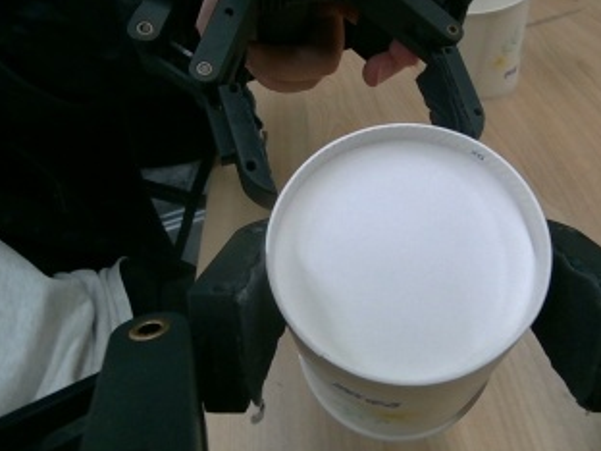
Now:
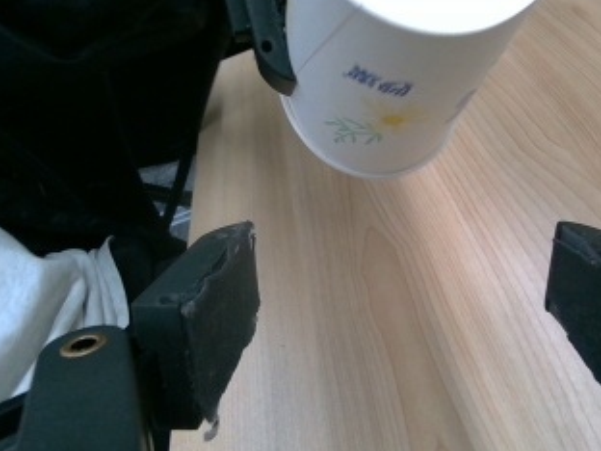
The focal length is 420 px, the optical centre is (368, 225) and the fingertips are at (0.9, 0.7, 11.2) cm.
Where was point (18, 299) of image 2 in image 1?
[23, 322]
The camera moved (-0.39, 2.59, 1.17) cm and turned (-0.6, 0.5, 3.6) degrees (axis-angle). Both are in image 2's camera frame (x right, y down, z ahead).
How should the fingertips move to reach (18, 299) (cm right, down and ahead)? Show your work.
In image 1: (23, 322)
Lens distortion: small
Without the rotation = (23, 322) rotated by (0.6, -0.5, -3.6) degrees = (24, 340)
Disparity in y = 340 - 299 = 41 px
Pixels from centre = 340 - 225 = 115 px
Depth = (focal length * move down - pixels from centre * move ahead) / disparity = (420 * 2.59 - 115 * 1.17) / 41 = (1087.8 - 134.55) / 41 = 953.25 / 41 = 23.2 cm
Right of the camera ~ -19.6 cm
Down from the camera ~ 4.2 cm
Offset = (right, down, depth) - fingertips = (-19.6, 4.2, 23.2) - (0.9, 0.7, 11.2) = (-20.5, 3.5, 12.0) cm
If I closed now, would that point be between the fingertips? no
